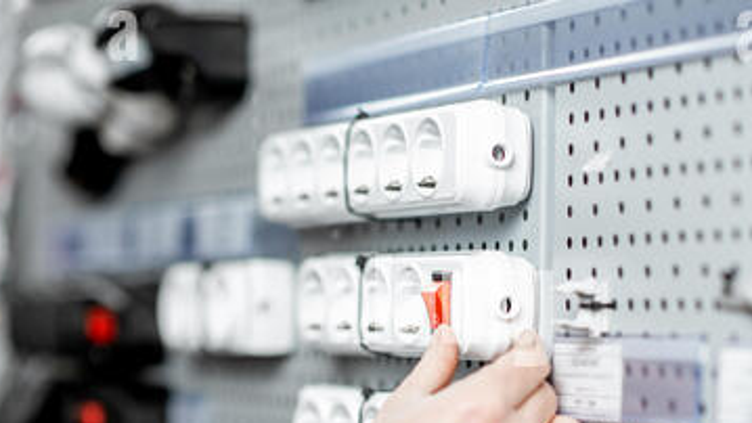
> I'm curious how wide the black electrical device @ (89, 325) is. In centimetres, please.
7 cm
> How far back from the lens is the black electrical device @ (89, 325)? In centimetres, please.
127 cm
